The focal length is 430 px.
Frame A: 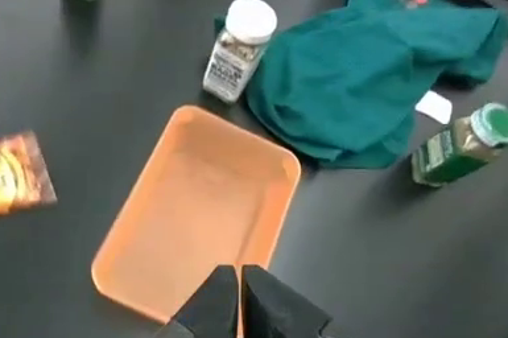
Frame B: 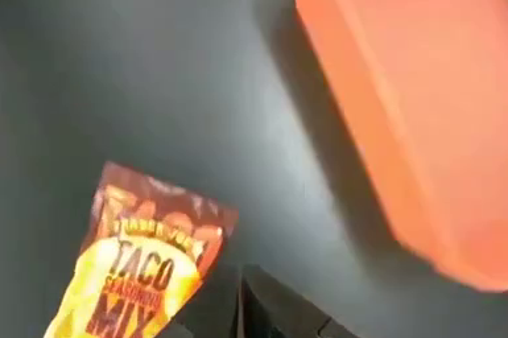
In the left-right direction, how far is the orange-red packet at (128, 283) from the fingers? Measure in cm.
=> About 4.8 cm to the left.
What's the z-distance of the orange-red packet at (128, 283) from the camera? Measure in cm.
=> It's 22.6 cm away.
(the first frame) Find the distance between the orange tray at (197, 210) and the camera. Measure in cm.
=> That's 40.9 cm.
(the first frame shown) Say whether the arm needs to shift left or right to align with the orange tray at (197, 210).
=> Going by the photo, left.
